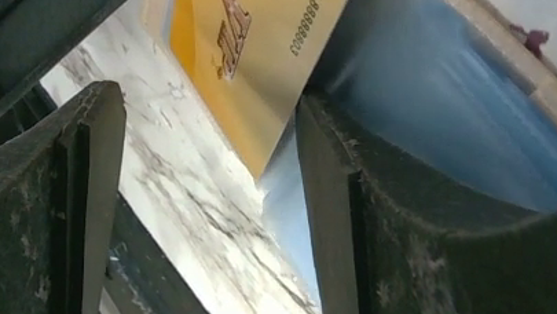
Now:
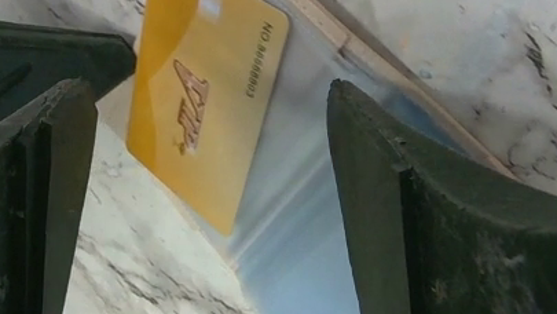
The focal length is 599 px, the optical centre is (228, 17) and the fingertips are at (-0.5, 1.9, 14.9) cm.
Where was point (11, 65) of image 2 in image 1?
out of view
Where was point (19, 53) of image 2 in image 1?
out of view
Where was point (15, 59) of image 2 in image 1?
out of view
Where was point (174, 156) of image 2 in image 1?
[213, 78]
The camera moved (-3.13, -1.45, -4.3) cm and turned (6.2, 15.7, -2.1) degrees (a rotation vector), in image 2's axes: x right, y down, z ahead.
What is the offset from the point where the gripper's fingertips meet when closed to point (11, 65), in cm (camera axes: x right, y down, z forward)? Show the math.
In image 1: out of view, so can't triangulate
Depth by eye ≈ 19.7 cm
Right of the camera = (x − centre x) × depth / focal length = (11 − 228) × 19.7 / 599 = -7.1 cm
Down from the camera = (y − centre y) × depth / focal length = (65 − 17) × 19.7 / 599 = 1.6 cm
Offset = (right, down, depth) − fingertips = (-7.1, 1.6, 19.7) − (-0.5, 1.9, 14.9) = (-6.6, -0.3, 4.8) cm
Would closing now pinch that exact spot? no
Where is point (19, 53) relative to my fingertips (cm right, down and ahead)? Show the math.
In image 1: out of view, so can't triangulate
Depth by eye ≈ 19.7 cm
Right of the camera = (x − centre x) × depth / focal length = (19 − 228) × 19.7 / 599 = -6.9 cm
Down from the camera = (y − centre y) × depth / focal length = (53 − 17) × 19.7 / 599 = 1.2 cm
Offset = (right, down, depth) − fingertips = (-6.9, 1.2, 19.7) − (-0.5, 1.9, 14.9) = (-6.4, -0.7, 4.8) cm
Would closing now pinch that exact spot? no
